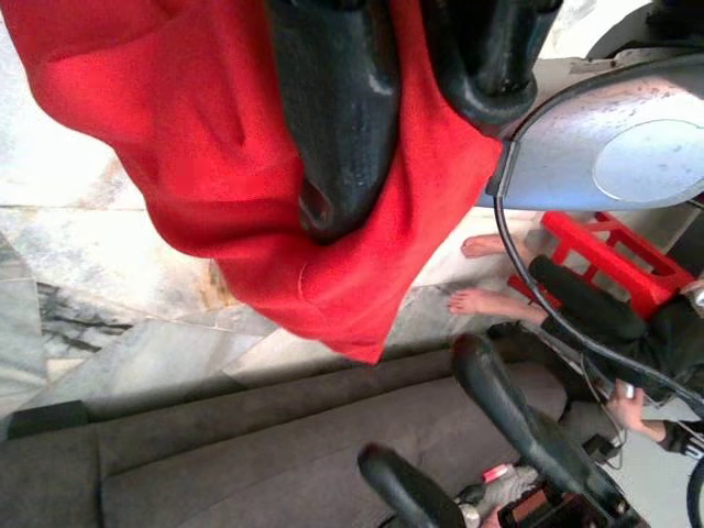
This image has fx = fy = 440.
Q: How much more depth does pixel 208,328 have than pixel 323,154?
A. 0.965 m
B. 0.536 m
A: A
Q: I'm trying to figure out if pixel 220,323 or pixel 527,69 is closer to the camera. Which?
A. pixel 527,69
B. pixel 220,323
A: A
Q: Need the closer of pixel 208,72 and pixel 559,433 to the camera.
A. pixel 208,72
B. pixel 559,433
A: A
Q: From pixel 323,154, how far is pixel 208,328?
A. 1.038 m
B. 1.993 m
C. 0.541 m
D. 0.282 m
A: A
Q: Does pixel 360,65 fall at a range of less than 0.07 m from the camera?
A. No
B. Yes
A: B
